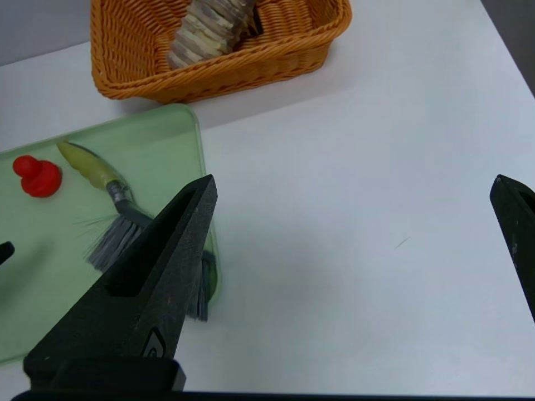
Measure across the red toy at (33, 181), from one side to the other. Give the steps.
Real size ≈ 4.4 cm
Opposite edges: (30, 195), (40, 160)
Size in the image = sqrt((40 - 30)^2 + (195 - 160)^2) = 36 px
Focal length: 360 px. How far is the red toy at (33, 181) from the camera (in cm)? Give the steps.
Distance = focal length * real size / size in the image = 360 * 4.4 / 36 = 44.0 cm
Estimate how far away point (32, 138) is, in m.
0.489
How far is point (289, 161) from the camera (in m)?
0.435
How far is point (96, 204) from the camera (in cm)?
43.9
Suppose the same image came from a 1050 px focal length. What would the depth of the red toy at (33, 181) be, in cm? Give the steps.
Distance = focal length * real size / size in the image = 1050 * 4.4 / 36 = 128.3 cm
